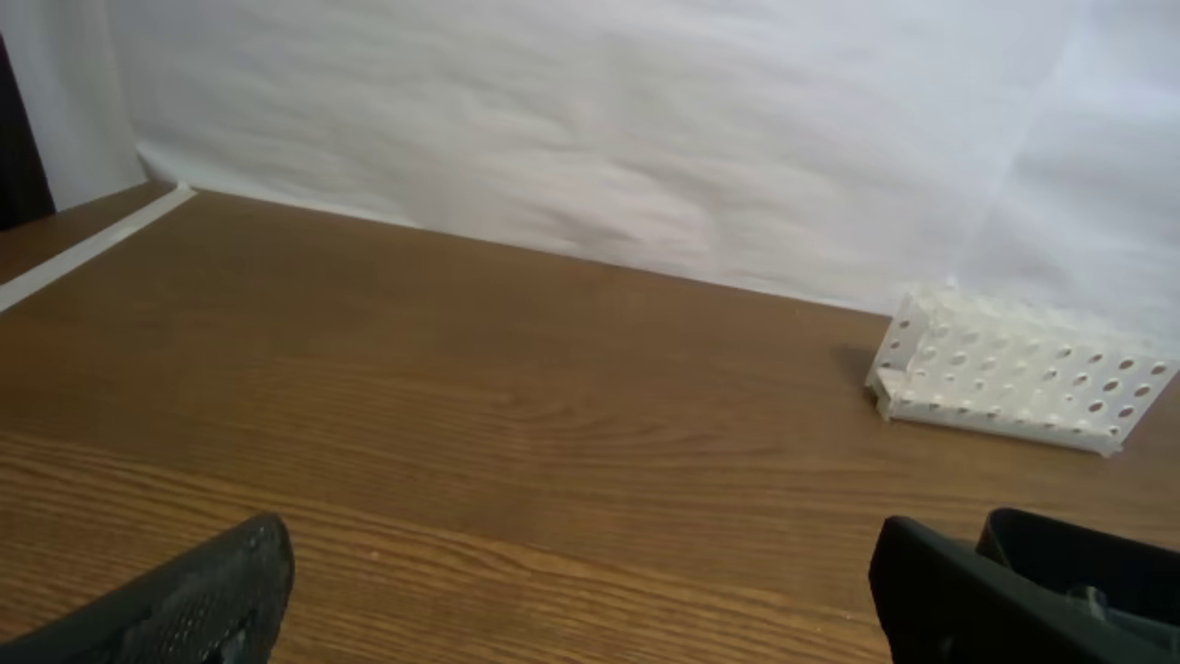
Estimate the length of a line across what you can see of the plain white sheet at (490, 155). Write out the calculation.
Physical span ≈ 87.9 cm
Edges: (142, 155), (1014, 155)
Span in the image = 1014 - 142 = 872 px
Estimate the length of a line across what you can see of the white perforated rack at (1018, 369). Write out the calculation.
Physical span ≈ 9.8 cm
Edges: (1012, 435), (1034, 308)
Span in the image = √((1034 - 1012)² + (435 - 308)²) = 129 px
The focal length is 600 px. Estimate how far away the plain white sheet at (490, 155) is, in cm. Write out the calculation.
Distance from the camera = focal length × physical span / span in the image = 600 × 87.9 / 872 = 60.5 cm
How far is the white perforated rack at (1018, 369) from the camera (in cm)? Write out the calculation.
Distance from the camera = focal length × physical span / span in the image = 600 × 9.8 / 129 = 45.6 cm
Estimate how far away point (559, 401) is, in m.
0.417
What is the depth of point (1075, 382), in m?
0.426
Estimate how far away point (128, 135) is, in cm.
63.7
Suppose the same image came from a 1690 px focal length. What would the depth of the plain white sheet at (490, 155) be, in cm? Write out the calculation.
Distance from the camera = focal length × physical span / span in the image = 1690 × 87.9 / 872 = 170.4 cm
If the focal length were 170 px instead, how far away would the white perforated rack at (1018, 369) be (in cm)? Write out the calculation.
Distance from the camera = focal length × physical span / span in the image = 170 × 9.8 / 129 = 12.9 cm
